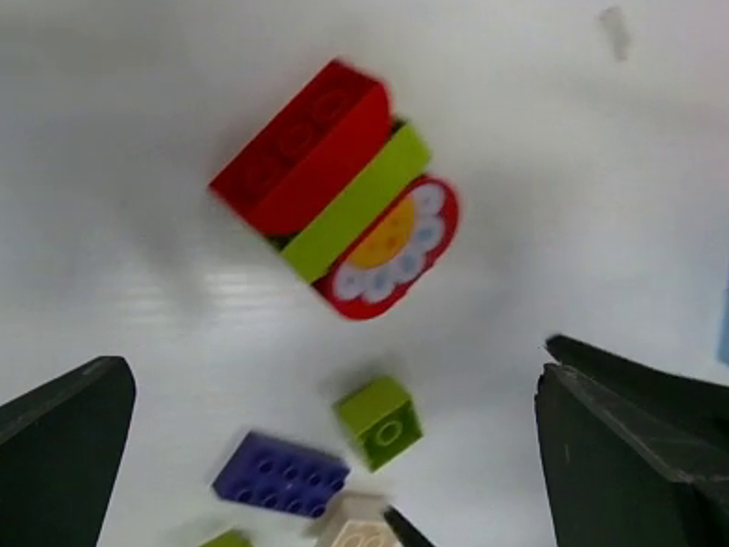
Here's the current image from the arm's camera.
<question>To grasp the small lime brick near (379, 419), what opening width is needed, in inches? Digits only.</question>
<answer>1.4</answer>
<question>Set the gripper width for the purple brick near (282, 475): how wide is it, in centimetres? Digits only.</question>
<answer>3.3</answer>
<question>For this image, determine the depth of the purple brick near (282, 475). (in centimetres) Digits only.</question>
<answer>32.3</answer>
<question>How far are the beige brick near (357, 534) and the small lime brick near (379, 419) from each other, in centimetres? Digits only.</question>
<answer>7.5</answer>
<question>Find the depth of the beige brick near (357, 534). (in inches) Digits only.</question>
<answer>14.3</answer>
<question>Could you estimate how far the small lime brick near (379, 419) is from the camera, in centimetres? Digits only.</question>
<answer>32.6</answer>
